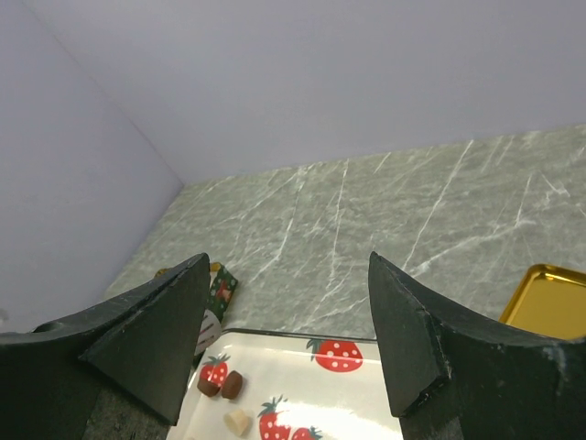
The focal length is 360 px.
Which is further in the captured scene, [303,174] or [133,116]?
[133,116]

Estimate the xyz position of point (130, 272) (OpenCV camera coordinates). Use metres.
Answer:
(-0.409, 0.131, 0.863)

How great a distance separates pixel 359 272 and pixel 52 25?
34.10 inches

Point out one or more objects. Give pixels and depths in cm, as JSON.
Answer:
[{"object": "shallow gold metal lid", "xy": [549, 298], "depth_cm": 39.2}]

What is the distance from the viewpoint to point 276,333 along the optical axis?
0.520m

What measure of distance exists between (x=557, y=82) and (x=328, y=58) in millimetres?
351

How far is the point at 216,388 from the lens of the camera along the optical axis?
50.5 cm

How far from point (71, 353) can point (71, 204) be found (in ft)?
2.978

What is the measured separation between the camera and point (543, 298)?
0.395 m

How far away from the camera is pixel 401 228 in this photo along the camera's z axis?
56.4 cm

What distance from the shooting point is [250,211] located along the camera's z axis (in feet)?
2.623

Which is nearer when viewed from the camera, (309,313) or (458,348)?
(458,348)

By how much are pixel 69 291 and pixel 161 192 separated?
13.64 inches

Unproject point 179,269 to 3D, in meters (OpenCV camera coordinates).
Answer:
(-0.041, 0.017, 0.123)

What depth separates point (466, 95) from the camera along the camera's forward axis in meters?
0.581

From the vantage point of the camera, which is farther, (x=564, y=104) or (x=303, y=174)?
(x=303, y=174)

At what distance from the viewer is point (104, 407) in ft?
0.235

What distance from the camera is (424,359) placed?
0.080 m
